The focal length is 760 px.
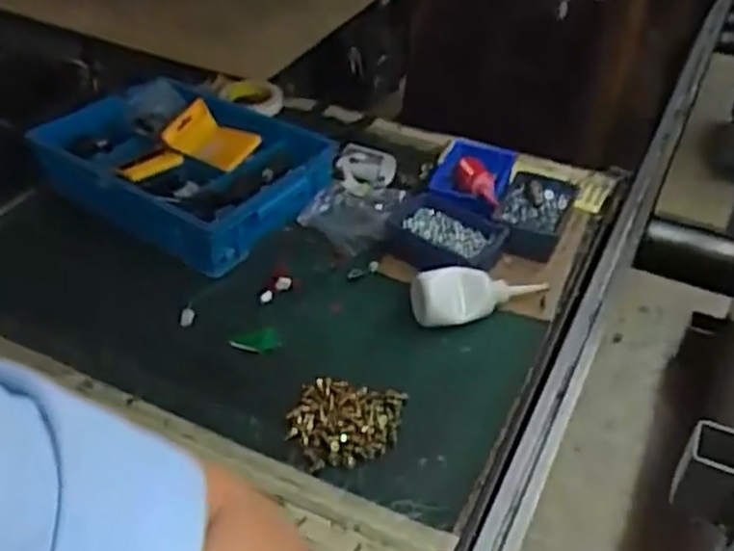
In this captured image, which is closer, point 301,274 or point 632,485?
point 632,485

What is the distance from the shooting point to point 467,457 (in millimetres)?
779

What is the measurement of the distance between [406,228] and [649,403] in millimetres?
393

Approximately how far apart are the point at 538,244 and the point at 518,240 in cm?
2.8

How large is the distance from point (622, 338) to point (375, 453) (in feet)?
1.184

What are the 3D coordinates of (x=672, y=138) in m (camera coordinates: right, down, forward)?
(0.572, -0.257, 1.425)

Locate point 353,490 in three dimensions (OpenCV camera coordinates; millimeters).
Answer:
(-13, 211, 748)

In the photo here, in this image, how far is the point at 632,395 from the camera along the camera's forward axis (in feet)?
2.861

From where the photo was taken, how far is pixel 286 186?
3.624 ft

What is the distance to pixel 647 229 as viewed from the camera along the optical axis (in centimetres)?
121.3

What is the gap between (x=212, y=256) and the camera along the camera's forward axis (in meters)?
1.008

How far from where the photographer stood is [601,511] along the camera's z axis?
29.78 inches

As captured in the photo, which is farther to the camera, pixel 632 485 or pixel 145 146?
pixel 145 146

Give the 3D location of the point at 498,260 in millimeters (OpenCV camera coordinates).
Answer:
(179, -20, 1038)

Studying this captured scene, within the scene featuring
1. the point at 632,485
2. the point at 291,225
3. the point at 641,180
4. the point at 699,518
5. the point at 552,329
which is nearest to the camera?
the point at 699,518

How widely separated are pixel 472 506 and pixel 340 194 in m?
0.571

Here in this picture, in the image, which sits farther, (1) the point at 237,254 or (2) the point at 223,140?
(2) the point at 223,140

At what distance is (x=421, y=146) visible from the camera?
1291 millimetres

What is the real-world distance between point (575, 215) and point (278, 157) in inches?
17.59

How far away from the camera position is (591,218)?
1.136 metres

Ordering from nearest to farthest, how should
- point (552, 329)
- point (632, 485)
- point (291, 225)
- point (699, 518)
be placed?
point (699, 518)
point (632, 485)
point (552, 329)
point (291, 225)

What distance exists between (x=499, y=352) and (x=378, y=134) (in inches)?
23.00

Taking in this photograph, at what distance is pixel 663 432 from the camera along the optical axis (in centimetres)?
82.8
